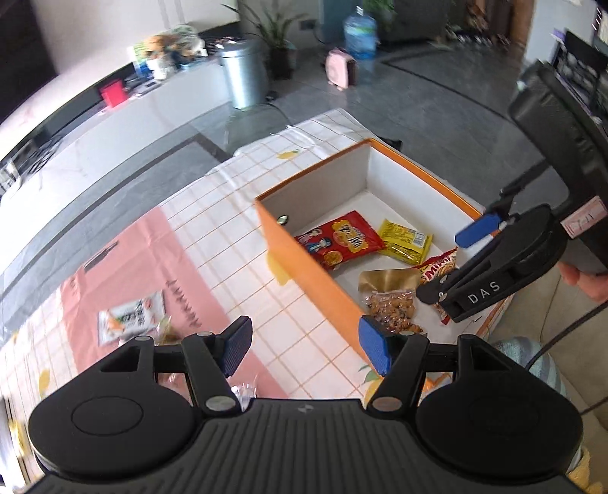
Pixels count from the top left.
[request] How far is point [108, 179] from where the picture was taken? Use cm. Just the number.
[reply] 127.5
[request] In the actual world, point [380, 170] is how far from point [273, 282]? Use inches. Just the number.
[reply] 9.6
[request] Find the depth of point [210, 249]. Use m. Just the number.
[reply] 0.437
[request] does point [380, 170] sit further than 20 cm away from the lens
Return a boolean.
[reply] True
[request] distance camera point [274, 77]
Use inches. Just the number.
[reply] 68.1
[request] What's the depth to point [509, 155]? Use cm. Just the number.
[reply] 118.1
